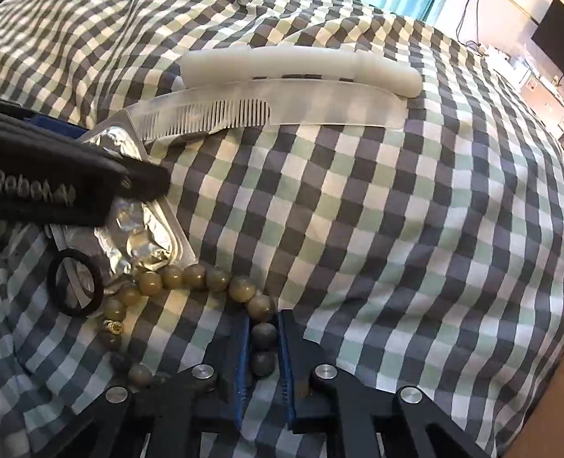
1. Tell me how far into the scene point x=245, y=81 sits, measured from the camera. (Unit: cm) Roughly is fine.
Maybe 13 centimeters.
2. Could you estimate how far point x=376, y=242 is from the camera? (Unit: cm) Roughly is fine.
Close to 11 centimeters.
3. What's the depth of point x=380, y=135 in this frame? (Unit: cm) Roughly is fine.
Estimated at 12 centimeters.
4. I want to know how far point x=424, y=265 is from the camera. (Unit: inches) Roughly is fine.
Roughly 4 inches.
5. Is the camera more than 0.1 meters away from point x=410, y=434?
nope
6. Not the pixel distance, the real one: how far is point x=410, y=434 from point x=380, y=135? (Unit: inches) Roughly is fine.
Just about 5 inches.
